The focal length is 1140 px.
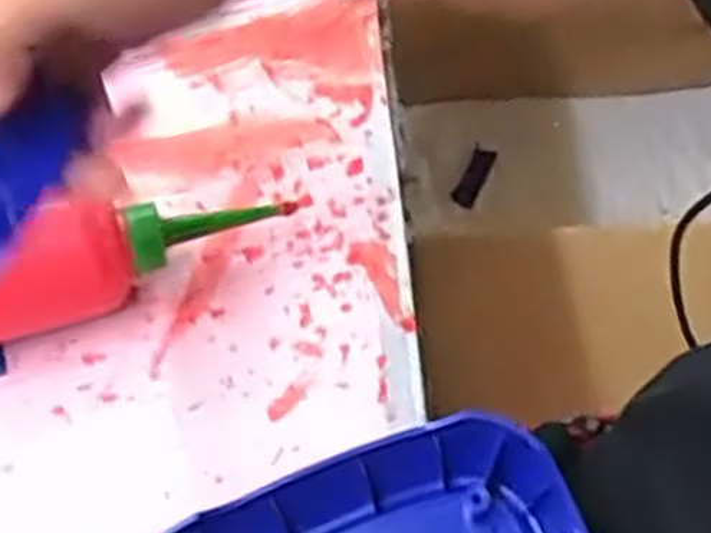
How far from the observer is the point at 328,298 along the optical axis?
511 mm

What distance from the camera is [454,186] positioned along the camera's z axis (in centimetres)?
137.9

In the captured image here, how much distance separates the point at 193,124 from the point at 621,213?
0.89 metres

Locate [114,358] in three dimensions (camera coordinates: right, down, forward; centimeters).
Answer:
(-10.5, 4.0, 50.8)

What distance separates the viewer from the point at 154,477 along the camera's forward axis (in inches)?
18.83

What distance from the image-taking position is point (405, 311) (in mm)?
508

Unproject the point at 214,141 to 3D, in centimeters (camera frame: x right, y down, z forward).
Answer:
(-6.8, -6.0, 55.4)

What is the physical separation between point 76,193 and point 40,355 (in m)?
0.16

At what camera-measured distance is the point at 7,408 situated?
1.635ft

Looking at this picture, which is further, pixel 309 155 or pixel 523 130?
pixel 523 130

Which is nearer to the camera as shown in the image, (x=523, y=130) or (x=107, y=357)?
(x=107, y=357)

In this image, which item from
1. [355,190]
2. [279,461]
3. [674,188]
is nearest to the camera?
[279,461]

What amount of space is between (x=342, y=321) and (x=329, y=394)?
1.38 inches

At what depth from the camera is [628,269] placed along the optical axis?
3.250 ft

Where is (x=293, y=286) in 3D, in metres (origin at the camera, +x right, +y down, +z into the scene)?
(-0.027, 0.009, 0.516)

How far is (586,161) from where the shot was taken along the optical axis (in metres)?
1.38

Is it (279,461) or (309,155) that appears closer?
(279,461)

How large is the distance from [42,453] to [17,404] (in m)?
0.03

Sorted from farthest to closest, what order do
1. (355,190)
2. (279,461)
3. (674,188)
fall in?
(674,188) → (355,190) → (279,461)

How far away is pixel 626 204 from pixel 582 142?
9.5 centimetres

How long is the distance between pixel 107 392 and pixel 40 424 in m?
0.03

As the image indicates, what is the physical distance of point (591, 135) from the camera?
1.39m

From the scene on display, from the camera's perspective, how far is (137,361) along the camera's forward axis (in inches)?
19.94
